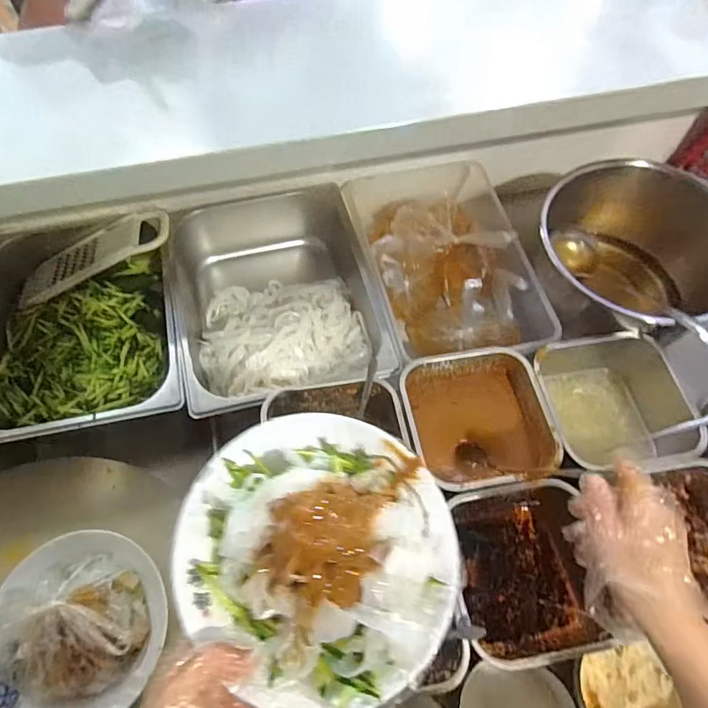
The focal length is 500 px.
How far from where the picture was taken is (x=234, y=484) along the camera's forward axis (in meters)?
0.359

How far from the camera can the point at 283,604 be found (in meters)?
0.297

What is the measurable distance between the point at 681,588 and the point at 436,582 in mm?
194

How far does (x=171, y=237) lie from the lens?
0.676 meters

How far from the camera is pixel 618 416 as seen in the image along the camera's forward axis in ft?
2.192

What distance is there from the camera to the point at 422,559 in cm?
32.4

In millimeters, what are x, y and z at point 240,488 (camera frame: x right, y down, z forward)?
(-84, 98, 354)

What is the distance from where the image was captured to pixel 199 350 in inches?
25.73

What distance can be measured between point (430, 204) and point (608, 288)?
292mm

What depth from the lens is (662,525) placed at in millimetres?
406

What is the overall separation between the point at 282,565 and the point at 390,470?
0.105 meters

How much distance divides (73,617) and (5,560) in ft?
0.657

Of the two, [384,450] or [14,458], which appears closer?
[384,450]

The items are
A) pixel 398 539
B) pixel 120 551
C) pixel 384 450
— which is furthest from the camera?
pixel 120 551

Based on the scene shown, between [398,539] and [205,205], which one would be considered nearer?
[398,539]

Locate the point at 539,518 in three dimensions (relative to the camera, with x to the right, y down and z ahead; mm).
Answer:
(215, 195, 607)

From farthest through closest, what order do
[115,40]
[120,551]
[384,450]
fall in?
1. [115,40]
2. [120,551]
3. [384,450]

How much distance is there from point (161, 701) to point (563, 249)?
2.526 feet

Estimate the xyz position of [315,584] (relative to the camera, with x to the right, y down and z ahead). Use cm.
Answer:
(-2.4, 13.7, 29.3)

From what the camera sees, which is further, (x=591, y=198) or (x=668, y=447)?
(x=591, y=198)

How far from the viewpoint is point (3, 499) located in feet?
1.968

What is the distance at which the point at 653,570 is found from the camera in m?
0.385

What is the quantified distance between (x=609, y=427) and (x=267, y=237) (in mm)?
549
